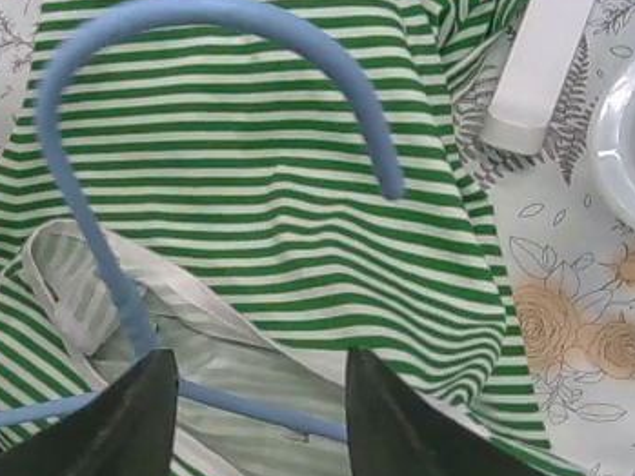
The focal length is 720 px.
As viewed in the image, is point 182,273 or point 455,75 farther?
point 455,75

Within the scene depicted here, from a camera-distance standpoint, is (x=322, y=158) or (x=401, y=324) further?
(x=322, y=158)

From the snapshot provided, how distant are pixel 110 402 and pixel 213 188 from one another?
0.858ft

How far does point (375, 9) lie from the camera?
1.059 ft

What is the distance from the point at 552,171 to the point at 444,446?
0.293 m

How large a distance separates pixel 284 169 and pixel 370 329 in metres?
0.091

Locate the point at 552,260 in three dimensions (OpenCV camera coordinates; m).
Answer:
(0.112, 0.011, 0.352)

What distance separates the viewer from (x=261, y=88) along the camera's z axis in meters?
0.349

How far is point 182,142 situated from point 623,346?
23.3 centimetres

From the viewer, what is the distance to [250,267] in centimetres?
34.7

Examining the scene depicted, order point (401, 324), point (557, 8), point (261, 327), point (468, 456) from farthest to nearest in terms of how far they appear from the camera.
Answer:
point (557, 8) > point (261, 327) > point (401, 324) > point (468, 456)

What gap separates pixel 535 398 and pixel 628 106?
0.146m

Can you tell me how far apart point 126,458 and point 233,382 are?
0.265 metres

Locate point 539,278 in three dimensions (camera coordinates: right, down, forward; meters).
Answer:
(0.106, 0.020, 0.351)

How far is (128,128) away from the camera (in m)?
0.365

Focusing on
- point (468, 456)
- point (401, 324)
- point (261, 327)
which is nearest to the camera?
point (468, 456)

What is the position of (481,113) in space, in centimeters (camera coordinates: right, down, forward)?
(8.3, -6.3, 37.5)

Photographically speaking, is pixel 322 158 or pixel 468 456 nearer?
pixel 468 456

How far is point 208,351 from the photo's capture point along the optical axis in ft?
1.159

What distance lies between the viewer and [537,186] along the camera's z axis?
361 millimetres

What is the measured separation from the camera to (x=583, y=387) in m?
0.336

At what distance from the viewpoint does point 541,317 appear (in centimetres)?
34.7

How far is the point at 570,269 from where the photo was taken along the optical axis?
349 mm
